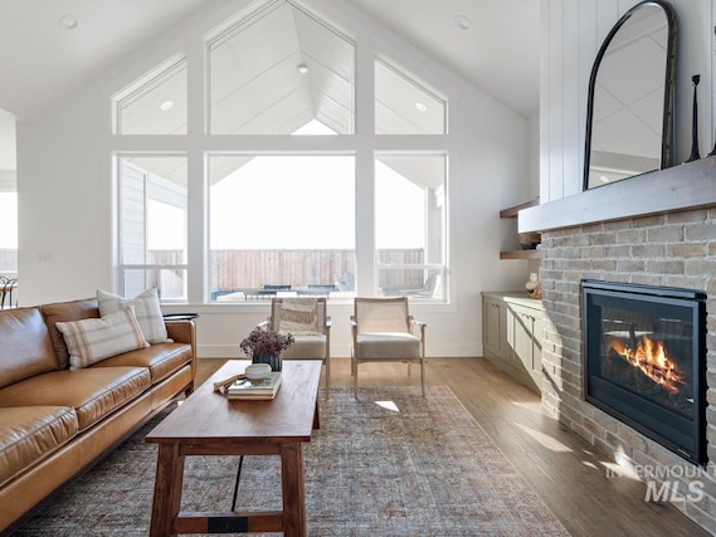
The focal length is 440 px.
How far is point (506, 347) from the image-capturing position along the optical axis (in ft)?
14.2

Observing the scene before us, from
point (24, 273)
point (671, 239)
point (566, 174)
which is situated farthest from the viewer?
point (24, 273)

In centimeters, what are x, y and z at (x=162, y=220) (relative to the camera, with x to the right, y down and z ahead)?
(-231, -57, 515)

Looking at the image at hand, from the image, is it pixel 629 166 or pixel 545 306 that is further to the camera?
pixel 545 306

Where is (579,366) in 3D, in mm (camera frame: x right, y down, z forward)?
(1423, 632, 2860)

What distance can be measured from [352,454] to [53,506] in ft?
4.81

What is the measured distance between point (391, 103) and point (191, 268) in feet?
9.87

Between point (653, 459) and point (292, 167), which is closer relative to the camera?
point (653, 459)

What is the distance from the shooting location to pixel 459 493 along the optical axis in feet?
6.95

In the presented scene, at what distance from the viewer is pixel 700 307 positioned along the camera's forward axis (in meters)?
1.89

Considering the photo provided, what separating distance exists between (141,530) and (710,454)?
237 centimetres

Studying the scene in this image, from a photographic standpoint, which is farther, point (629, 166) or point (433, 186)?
point (433, 186)

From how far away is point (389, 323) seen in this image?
169 inches

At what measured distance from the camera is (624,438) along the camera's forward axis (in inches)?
94.0

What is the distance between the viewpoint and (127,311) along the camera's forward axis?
10.6 ft

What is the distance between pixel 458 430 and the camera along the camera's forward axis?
2.89 m

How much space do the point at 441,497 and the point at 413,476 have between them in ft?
0.75

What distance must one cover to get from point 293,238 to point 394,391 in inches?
90.8

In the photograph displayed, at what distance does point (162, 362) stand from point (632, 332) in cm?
290

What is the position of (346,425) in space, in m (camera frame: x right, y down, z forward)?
(-0.08, 1.06, 2.96)

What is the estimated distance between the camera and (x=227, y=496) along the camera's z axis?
6.81ft

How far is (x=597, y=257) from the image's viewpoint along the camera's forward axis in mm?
2685

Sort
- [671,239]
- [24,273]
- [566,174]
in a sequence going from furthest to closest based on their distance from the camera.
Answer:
[24,273]
[566,174]
[671,239]
